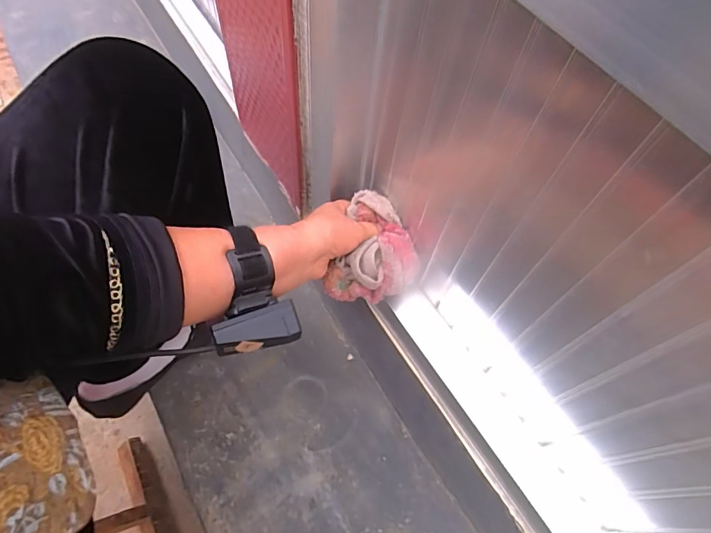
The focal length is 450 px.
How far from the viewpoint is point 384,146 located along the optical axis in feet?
1.527

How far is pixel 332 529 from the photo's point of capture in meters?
0.565

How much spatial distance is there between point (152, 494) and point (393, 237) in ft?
1.717

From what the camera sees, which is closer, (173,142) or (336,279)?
(173,142)

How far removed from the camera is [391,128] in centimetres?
45.2

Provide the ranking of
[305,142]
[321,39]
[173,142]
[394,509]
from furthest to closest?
[394,509] → [305,142] → [321,39] → [173,142]

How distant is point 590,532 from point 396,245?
32.4cm

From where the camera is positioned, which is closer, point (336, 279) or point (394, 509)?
point (336, 279)

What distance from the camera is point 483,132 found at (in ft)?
1.491

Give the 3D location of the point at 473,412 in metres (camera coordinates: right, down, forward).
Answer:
(0.123, 0.153, 0.467)

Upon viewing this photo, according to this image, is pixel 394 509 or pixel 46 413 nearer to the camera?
pixel 46 413

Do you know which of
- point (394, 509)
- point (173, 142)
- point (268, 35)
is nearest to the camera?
point (173, 142)

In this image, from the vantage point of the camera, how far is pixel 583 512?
41.8 cm

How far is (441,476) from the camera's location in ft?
1.945

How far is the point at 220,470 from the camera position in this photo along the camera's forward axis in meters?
0.591

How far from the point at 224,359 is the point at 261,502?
200mm

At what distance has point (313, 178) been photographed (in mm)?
544

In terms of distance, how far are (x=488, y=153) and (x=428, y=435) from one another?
381 millimetres

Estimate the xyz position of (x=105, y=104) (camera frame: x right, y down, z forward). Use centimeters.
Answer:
(-18.6, -12.1, 33.3)

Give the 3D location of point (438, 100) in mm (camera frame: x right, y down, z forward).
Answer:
(79, -159, 427)

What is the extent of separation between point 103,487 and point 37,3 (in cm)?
106.9

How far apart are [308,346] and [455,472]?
0.266 metres

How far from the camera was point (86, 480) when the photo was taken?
31.8 cm
